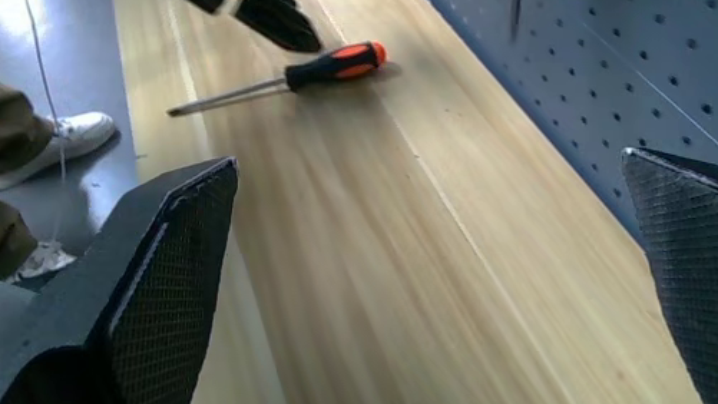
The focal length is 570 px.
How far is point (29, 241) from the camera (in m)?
1.118
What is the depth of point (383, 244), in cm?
36.0
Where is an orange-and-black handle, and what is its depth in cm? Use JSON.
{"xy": [347, 63], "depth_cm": 47.3}
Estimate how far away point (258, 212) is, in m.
0.380
